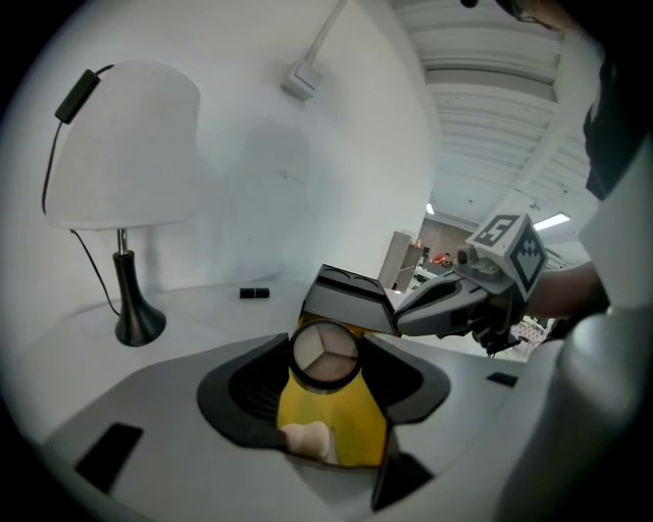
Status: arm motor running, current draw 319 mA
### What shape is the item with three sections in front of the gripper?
It is round.

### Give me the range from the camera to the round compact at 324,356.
About 0.106 m.

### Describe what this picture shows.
A wide-angle view shows a gripper at a white table with a round, three-section compact in front of it, a table lamp on the left, and another gripper device with printed markers on the right.

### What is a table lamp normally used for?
Lighting a room or desk

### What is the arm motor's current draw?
The arm motor is drawing 319 mA.

